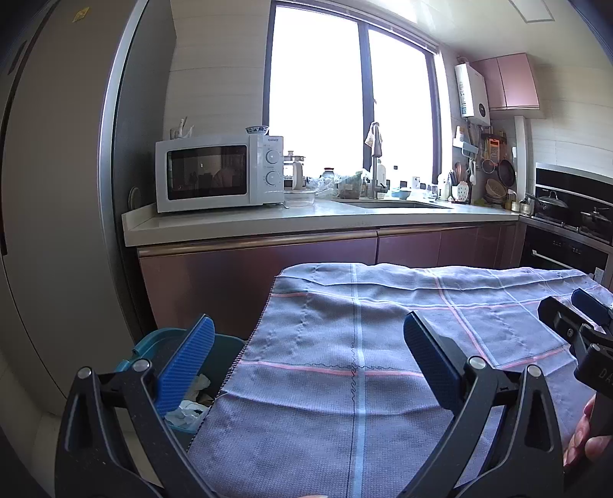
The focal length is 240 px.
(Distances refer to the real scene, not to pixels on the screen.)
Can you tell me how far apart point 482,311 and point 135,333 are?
79.9cm

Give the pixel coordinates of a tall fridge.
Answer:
[58,192]

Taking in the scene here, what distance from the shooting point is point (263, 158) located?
2.470 ft

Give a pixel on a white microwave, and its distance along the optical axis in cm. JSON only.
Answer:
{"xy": [218, 172], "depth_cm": 70.8}

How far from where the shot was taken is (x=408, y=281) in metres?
0.405

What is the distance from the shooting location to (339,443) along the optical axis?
134 millimetres

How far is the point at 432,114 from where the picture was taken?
154.4 cm

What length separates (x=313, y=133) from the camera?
4.173 feet

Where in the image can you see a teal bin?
[153, 345]

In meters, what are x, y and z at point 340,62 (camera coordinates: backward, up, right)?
(-1.185, 1.212, 0.205)

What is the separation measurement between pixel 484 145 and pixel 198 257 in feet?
7.827

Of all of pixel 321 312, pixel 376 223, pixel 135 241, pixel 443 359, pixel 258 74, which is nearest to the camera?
pixel 443 359

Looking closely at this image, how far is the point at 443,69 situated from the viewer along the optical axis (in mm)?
1310

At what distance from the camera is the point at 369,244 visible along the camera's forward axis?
736 millimetres

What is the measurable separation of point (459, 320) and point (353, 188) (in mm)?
991

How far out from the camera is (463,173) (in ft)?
4.998

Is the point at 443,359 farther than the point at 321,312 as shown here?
No

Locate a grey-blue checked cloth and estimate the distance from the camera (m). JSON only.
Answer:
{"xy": [383, 345], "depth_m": 0.256}

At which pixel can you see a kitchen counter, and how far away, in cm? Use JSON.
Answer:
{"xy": [307, 222], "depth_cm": 64.4}

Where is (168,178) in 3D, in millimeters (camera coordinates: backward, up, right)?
(-659, 230, -464)

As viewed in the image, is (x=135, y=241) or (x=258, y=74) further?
(x=258, y=74)

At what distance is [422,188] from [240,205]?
1.319m
